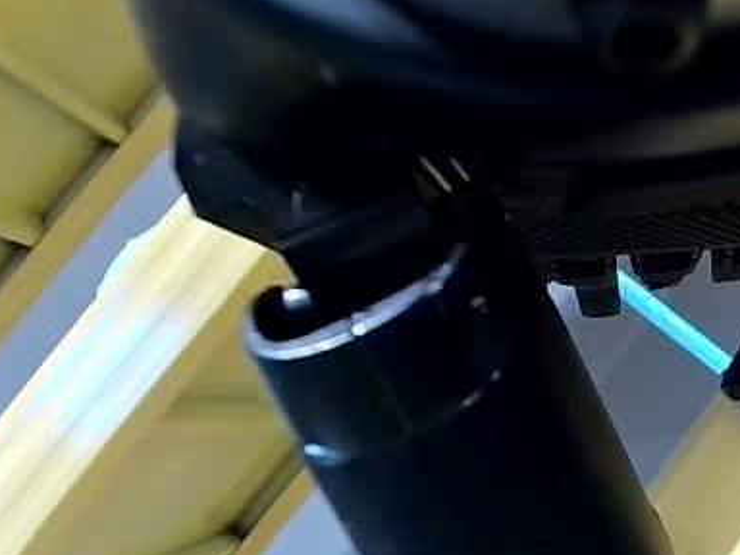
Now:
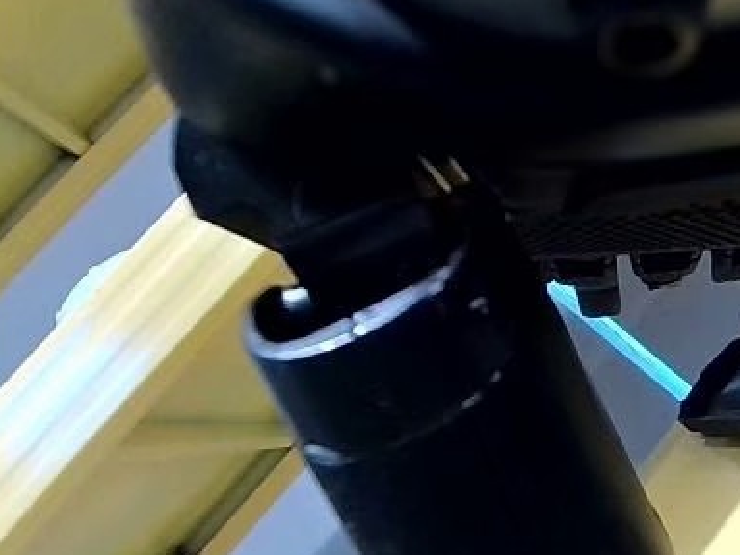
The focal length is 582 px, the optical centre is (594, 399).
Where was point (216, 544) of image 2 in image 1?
[267, 521]
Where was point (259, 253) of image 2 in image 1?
hidden
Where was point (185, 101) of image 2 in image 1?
on the gripper
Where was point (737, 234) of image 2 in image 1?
on the gripper
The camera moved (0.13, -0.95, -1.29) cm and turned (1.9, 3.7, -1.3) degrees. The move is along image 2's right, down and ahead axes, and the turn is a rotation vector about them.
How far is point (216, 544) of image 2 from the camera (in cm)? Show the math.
Match in image 1: (267, 521)
Lens distortion: small
With the camera's turn undone = (267, 521) rotated by (-1.9, -3.7, 1.3) degrees = (210, 538)
Disparity in x = 210 - 216 = -6 px, too small to triangulate
Estimated depth ~ 69.8 cm
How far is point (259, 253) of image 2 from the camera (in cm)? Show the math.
Match in image 1: hidden, so can't triangulate
Estimated depth ~ 30.0 cm
